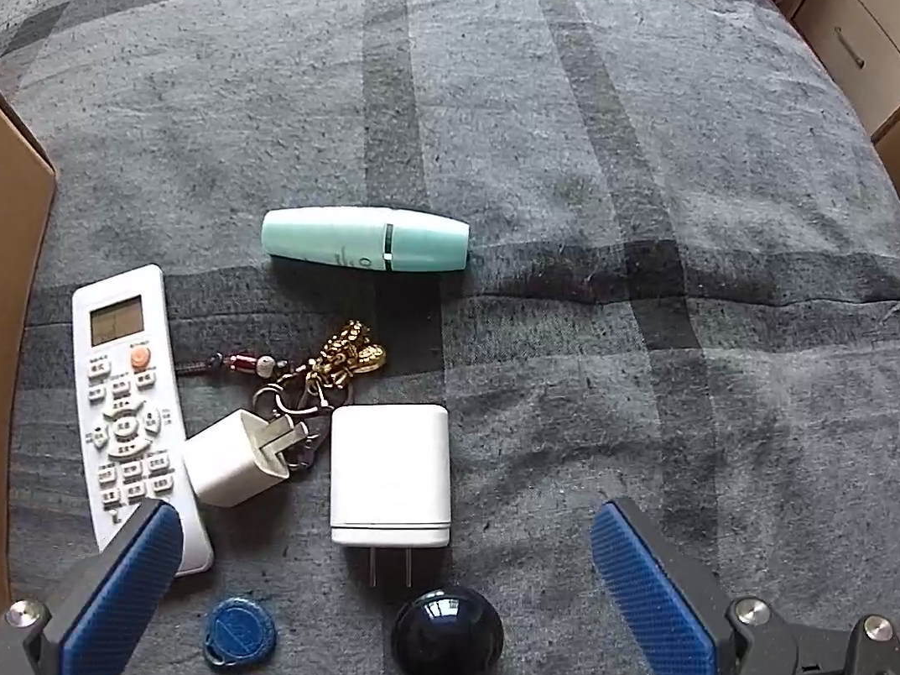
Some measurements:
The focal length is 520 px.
Query: To keep the small white charger near 237,456 from colliding with the large white charger near 390,475, which sideways direction in the image should it not be moved, right or left?
Result: Right
Query: A cursor meant for the small white charger near 237,456 was placed on the dark ball by mistake. Which direction, as seen in this photo, corrects it: left or right?
Result: Left
Query: In Hebrew reading order, which of the large white charger near 390,475 or the white remote would be read first?
Result: The large white charger
Query: If a detector's box for the mint tube landed squarely on the white remote, is the box displaced to the left or right of where it belongs?
Result: Left
Query: Is the list [the dark ball, the blue tag near 239,632] already sorted by image x from largest to smallest, with x growing rightward?
Result: Yes
Query: Should a rope on the blue tag near 239,632 be pulled rightwards to centre it in the frame?
Result: Yes
